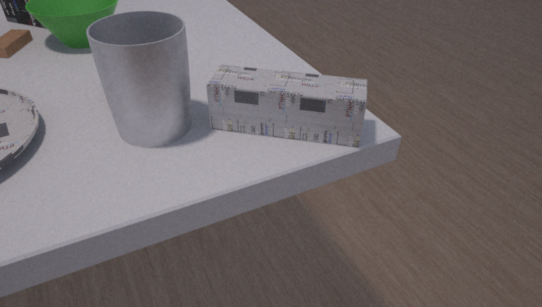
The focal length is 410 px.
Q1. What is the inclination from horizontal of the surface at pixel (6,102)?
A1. 25 deg

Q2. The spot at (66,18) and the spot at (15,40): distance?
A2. 3.3 inches

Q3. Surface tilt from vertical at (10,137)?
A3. 90 deg

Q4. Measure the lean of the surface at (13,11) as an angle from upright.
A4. 0 deg

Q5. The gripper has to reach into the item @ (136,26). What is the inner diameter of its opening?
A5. 2.7 inches

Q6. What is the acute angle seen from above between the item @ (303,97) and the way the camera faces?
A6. 80 deg

